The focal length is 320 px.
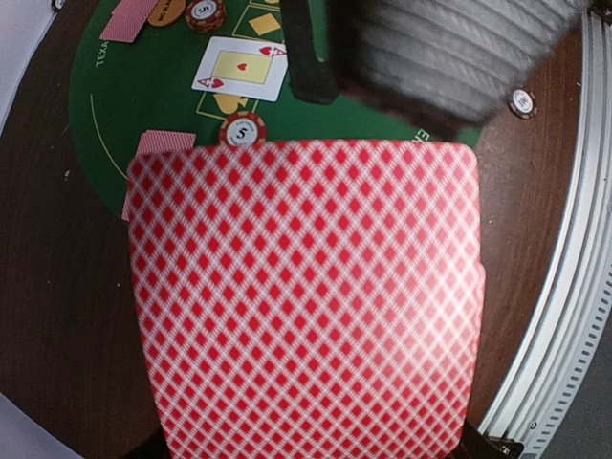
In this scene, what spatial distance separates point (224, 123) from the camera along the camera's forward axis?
0.254 m

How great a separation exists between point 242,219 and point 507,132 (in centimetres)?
32.4

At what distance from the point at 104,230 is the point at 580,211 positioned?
0.513 meters

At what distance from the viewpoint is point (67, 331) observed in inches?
11.27

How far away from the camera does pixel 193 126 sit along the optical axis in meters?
0.277

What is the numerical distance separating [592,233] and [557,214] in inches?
2.40

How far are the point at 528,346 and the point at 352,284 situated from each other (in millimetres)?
336

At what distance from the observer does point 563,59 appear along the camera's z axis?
271 millimetres

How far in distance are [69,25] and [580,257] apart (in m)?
0.699

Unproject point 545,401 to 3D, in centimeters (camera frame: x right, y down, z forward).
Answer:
(27.1, 18.9, 27.7)

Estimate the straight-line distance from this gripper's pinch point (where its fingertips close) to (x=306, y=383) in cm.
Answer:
4.8

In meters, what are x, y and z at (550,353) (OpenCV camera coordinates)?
(0.264, 0.127, 0.277)

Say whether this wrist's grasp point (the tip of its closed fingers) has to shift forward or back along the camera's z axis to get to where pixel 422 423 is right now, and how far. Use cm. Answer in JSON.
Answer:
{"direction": "back", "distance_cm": 3.7}

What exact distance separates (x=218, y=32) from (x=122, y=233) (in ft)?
0.742

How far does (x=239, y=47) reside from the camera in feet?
0.901

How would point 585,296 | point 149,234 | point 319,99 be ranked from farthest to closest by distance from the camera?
point 585,296 > point 319,99 > point 149,234

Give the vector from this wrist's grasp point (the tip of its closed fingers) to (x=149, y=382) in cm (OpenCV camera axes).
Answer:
(-17.4, 9.8, 19.2)

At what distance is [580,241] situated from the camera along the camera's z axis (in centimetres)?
27.4

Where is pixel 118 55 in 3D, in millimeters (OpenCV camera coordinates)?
(-221, -206, 276)

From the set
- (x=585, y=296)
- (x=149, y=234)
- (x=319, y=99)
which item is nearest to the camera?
(x=149, y=234)

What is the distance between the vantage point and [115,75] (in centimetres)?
27.7

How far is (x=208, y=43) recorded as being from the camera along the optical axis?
10.82 inches

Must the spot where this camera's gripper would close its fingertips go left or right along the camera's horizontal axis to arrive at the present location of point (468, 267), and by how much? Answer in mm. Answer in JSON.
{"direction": "right", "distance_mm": 27}

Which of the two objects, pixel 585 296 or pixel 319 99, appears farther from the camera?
pixel 585 296

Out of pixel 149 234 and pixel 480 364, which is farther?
pixel 480 364

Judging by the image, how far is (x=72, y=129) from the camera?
0.915 feet
